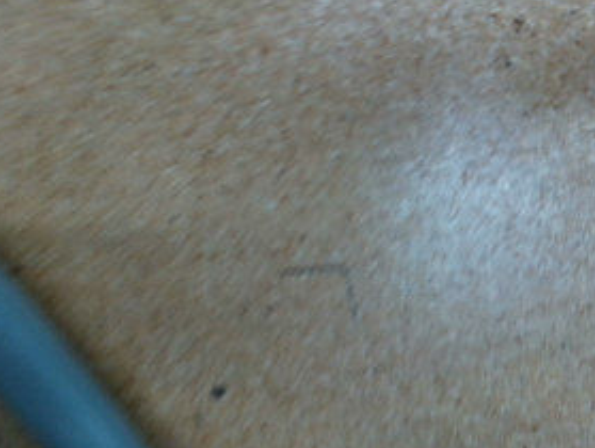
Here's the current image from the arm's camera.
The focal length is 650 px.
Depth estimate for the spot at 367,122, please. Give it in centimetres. 14.1 centimetres
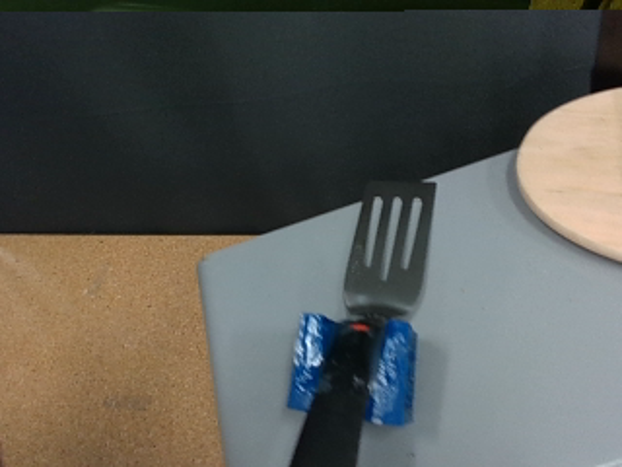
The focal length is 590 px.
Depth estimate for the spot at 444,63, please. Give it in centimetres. 46.9 centimetres
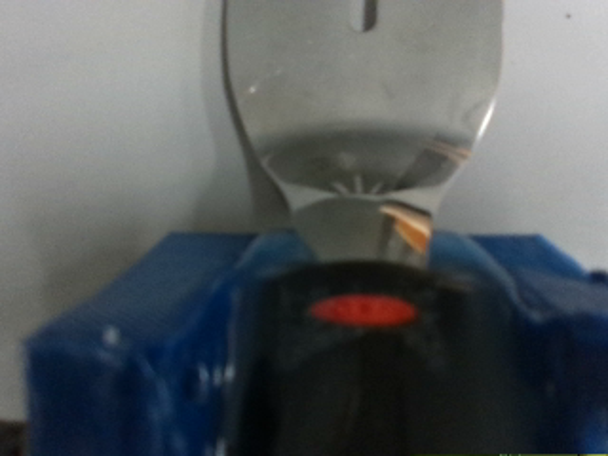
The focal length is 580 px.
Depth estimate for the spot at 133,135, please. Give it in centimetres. 9.3 centimetres
